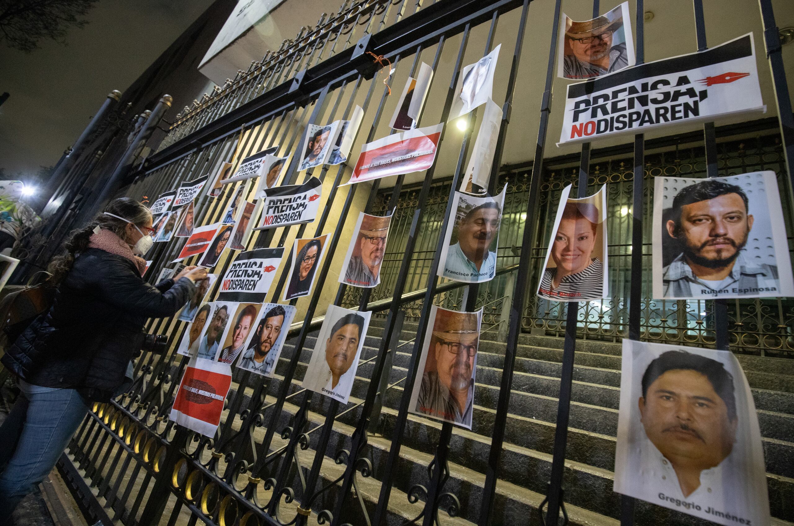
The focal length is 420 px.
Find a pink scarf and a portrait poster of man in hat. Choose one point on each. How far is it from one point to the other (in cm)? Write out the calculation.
Pink scarf: at (115, 248), depth ≈ 161.9 cm
Portrait poster of man in hat: at (448, 367), depth ≈ 103.2 cm
Difference in the image plane ≈ 125.0 cm
Depth difference = 161.9 − 103.2 = 58.7 cm
Total distance = √(difference in the image plane² + depth difference²) = √(125.0² + 58.7²) = 138.1 cm
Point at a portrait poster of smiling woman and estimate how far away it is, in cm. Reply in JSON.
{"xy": [577, 250], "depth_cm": 97.1}
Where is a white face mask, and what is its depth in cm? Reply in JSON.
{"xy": [140, 242], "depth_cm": 199.7}
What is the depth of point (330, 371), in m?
1.21
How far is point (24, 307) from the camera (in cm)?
158.2
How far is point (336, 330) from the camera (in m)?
1.25
